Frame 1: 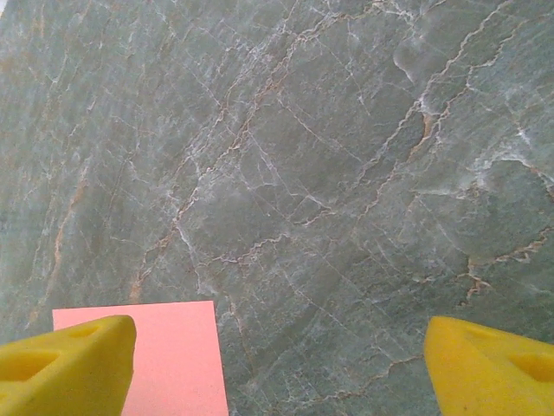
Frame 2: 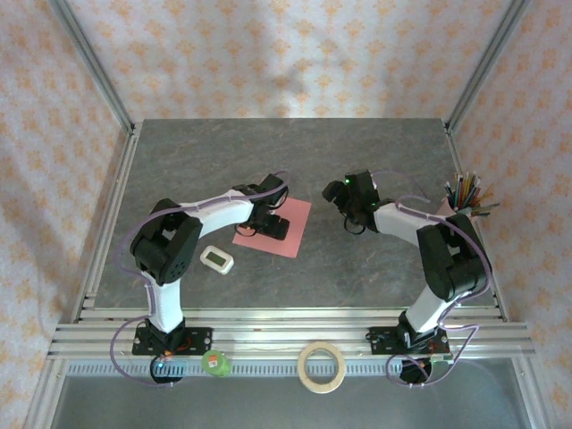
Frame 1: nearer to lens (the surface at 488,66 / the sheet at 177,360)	The surface at 488,66
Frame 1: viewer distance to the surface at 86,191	25.2 cm
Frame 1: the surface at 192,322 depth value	18.5 cm
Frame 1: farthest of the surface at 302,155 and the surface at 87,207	The surface at 87,207
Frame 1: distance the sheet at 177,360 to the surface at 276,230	10.2 cm
